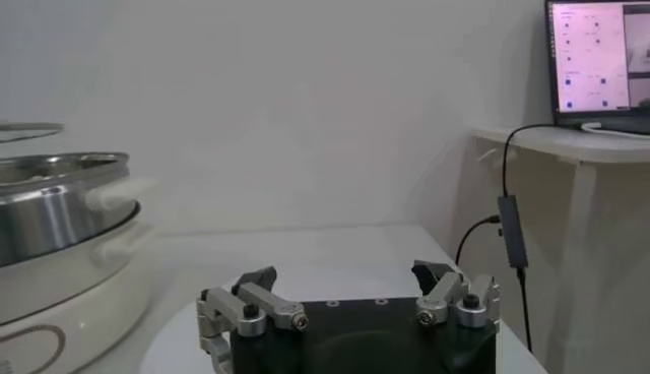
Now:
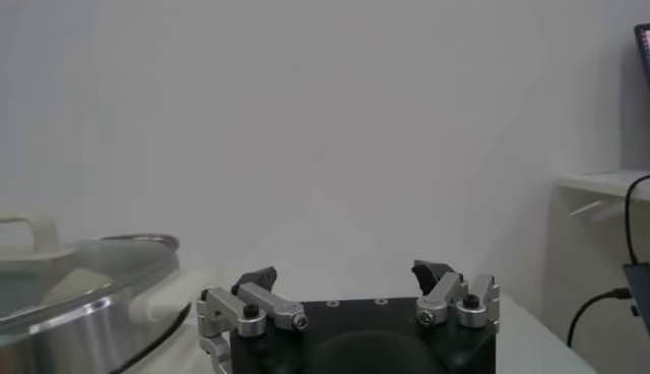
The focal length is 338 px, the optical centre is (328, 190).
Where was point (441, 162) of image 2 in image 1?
[373, 107]
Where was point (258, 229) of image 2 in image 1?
[206, 158]
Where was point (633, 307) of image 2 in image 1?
[499, 229]
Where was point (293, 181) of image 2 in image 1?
[238, 116]
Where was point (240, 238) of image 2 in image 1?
[189, 166]
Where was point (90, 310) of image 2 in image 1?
[48, 194]
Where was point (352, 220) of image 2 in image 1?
[292, 154]
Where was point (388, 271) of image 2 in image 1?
[322, 202]
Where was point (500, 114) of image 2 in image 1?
[426, 67]
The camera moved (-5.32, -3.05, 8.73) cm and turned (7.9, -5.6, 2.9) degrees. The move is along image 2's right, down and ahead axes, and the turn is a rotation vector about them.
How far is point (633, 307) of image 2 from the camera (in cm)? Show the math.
Match in image 1: (499, 229)
Lens distortion: small
Corrected for the turn = (499, 229) rotated by (-7.9, 5.6, -2.9) degrees = (551, 271)
Parallax in x = 551 - 633 = -82 px
Pixels from centre = 551 - 328 = 223 px
Depth = (focal length * move right - pixels from centre * move ahead) / parallax = (338 * (-5.32) - 223 * 8.73) / (-82) = (-1798.16 - 1946.79) / (-82) = -3744.95 / (-82) = 45.7 cm
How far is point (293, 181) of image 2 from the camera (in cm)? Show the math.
Match in image 1: (238, 116)
Lens distortion: small
Corrected for the turn = (238, 116) rotated by (-7.9, 5.6, -2.9) degrees = (272, 168)
Parallax in x = 272 - 293 = -21 px
Pixels from centre = 272 - 328 = -56 px
Depth = (focal length * move right - pixels from centre * move ahead) / parallax = (338 * (-5.32) - (-56) * 8.73) / (-21) = (-1798.16 - (-488.88)) / (-21) = -1309.28 / (-21) = 62.3 cm
